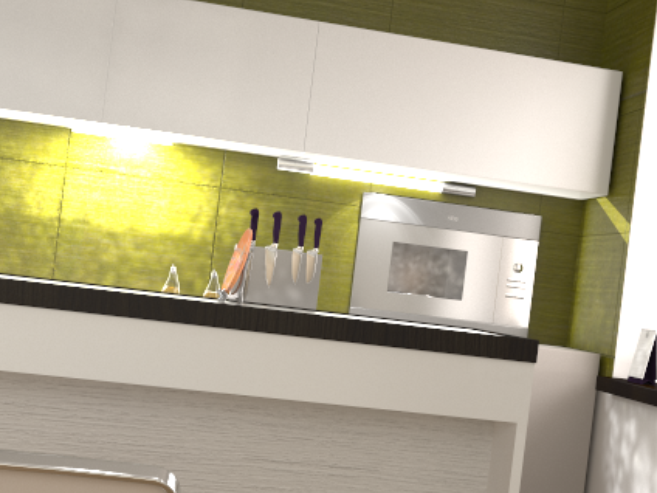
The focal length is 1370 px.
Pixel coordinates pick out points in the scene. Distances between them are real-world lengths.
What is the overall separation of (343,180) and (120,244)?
802 mm

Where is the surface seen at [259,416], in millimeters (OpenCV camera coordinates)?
(-161, 401, 3263)

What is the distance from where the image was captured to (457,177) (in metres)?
4.76

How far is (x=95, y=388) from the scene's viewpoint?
10.6 ft

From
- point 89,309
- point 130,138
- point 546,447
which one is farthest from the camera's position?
point 130,138

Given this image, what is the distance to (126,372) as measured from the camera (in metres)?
3.03

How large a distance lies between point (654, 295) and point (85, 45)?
200cm

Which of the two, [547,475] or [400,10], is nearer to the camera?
[547,475]

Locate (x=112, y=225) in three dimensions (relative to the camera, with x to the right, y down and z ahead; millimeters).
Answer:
(-733, -69, 4827)

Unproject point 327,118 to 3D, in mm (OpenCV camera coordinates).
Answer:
(1, -420, 4583)

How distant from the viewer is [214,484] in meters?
3.25

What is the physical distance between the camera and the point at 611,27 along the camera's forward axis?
4.96 meters

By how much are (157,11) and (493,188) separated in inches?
52.8

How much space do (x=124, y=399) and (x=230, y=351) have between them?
33 centimetres

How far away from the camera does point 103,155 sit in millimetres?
4826

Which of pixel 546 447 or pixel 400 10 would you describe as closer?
pixel 546 447

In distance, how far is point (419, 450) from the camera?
3.31 metres

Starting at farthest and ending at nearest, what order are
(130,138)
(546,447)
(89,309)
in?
(130,138), (546,447), (89,309)

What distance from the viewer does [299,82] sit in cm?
457

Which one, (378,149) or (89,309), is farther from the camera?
(378,149)

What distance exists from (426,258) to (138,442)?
1.93m

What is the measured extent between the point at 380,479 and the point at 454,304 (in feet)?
5.66

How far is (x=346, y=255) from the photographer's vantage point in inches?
194
